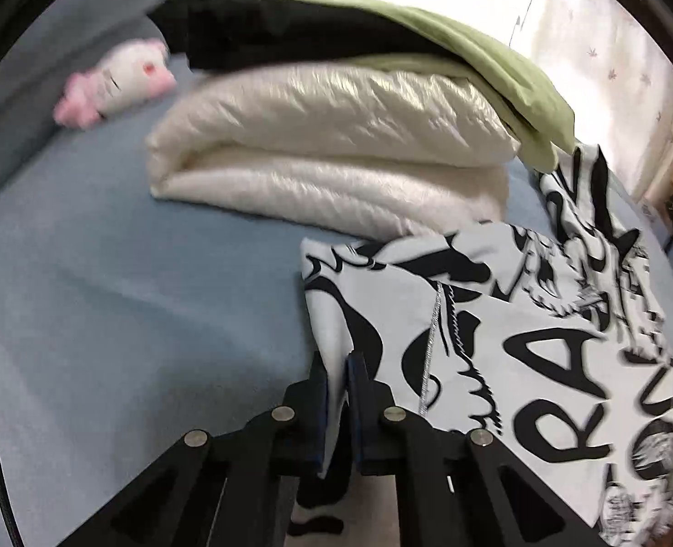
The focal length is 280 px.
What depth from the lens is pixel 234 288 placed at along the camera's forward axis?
0.138m

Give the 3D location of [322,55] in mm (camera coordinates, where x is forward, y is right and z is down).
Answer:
(111, -7, -110)

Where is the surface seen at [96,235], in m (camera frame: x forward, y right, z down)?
(0.148, -0.173, -0.030)

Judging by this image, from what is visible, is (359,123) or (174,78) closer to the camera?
(359,123)

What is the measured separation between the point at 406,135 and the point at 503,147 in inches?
2.20

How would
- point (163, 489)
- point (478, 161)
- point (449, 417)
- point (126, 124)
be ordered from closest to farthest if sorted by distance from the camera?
point (163, 489), point (449, 417), point (478, 161), point (126, 124)

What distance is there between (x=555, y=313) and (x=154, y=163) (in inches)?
11.70

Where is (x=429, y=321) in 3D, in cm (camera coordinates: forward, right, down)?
(12.6, 4.4, 2.2)

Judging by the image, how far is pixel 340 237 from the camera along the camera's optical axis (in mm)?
164

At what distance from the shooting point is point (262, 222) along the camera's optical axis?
0.170 meters

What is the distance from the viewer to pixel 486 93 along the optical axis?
0.104m

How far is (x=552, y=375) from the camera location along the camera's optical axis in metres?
0.115

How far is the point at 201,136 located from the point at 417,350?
0.166 metres

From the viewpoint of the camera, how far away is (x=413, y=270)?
0.138m

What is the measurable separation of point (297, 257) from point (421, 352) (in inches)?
3.20

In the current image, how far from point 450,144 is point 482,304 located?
85mm

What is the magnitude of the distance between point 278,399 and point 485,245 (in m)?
0.135

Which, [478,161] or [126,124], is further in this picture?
[126,124]

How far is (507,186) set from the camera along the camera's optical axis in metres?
0.177

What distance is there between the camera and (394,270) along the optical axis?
13.7 centimetres

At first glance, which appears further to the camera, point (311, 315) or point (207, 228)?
point (207, 228)

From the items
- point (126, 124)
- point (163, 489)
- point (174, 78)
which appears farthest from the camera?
point (174, 78)

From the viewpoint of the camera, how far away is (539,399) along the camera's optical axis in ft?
0.350
